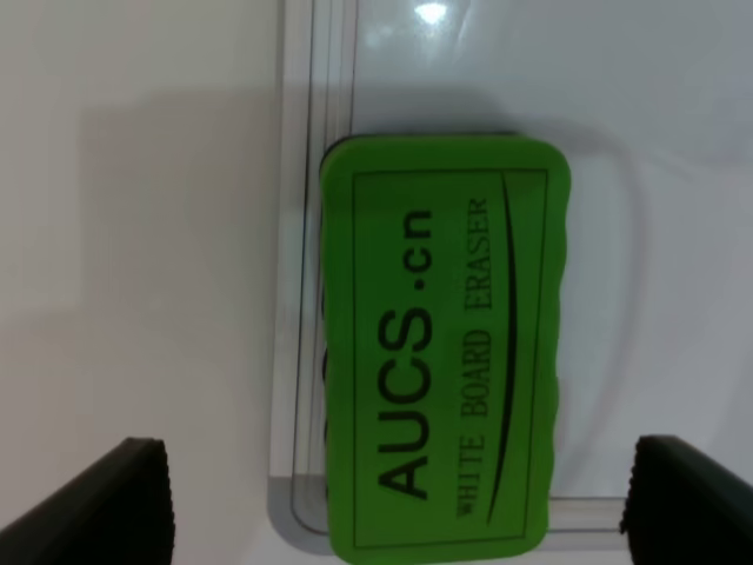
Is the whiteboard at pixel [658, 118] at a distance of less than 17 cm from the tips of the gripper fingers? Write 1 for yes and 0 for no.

1

